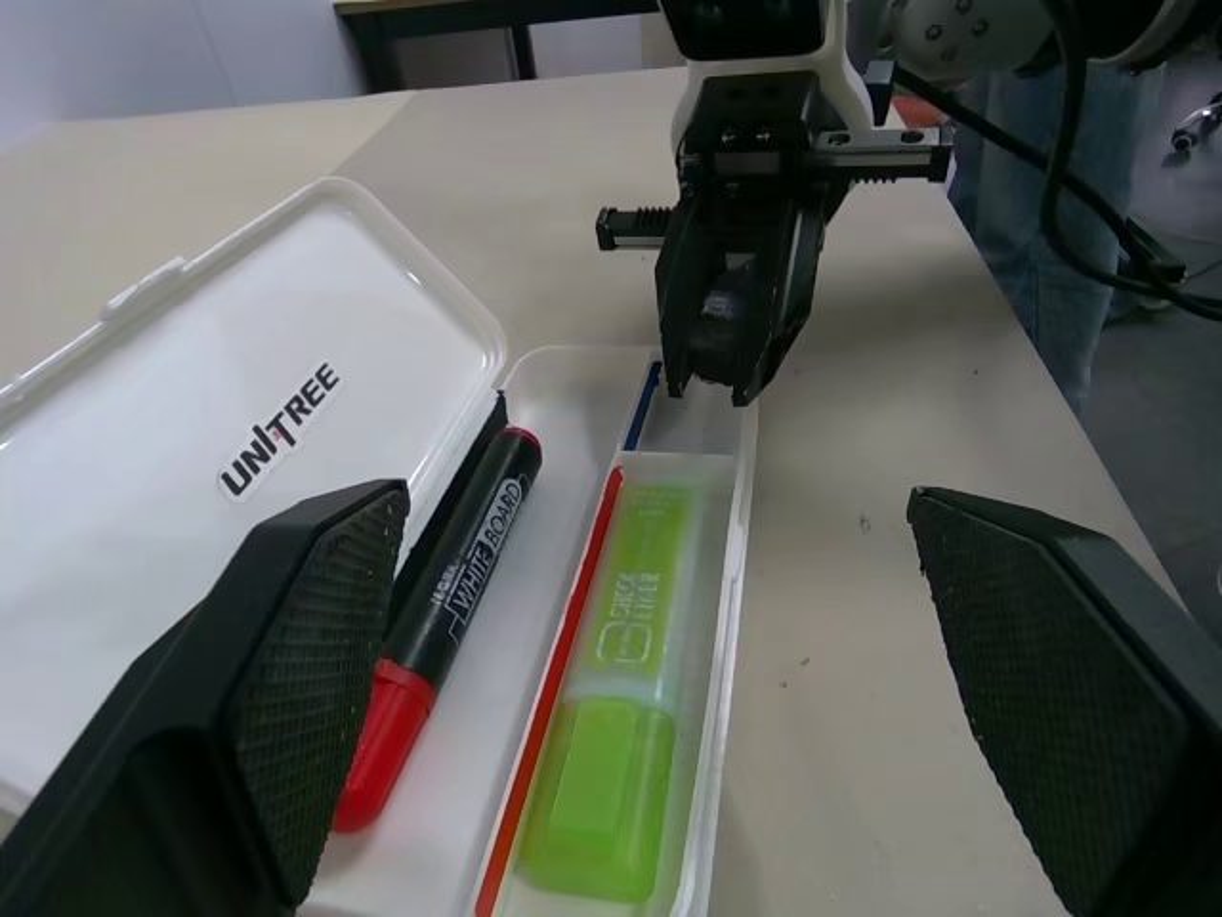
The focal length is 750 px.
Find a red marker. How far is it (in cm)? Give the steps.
Pixel: (434, 610)
Opposite edges: (399, 617), (460, 644)
Size in pixels = sqrt((460 - 399)^2 + (644 - 617)^2) = 67 px
True size: about 1.8 cm
Depth = focal length * true size / size in pixels = 750 * 1.8 / 67 = 20.1 cm
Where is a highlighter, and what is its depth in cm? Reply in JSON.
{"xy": [623, 715], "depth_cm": 17.0}
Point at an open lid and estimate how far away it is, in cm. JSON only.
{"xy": [212, 438], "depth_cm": 19.4}
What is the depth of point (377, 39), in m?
1.047
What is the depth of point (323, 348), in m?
0.228
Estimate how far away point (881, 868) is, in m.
0.151
